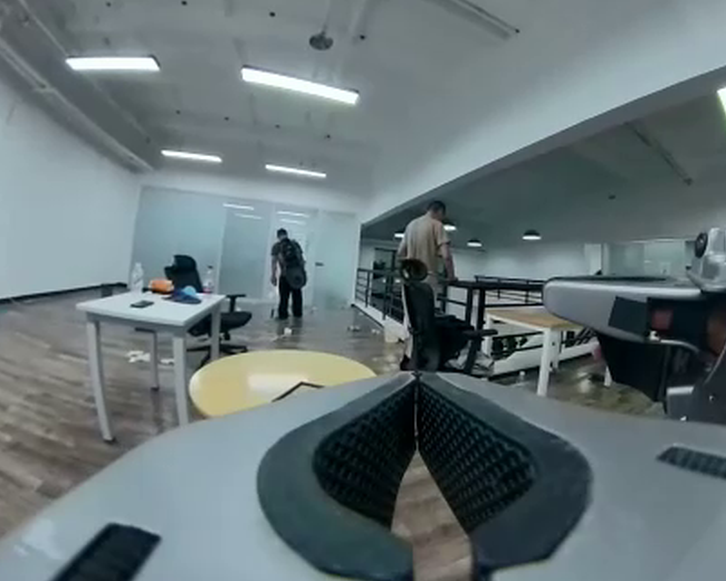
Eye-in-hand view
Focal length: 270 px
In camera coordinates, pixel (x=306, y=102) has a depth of 3.98 metres.
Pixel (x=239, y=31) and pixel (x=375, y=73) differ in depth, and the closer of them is pixel (x=239, y=31).
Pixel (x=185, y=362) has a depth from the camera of 1.35 metres.
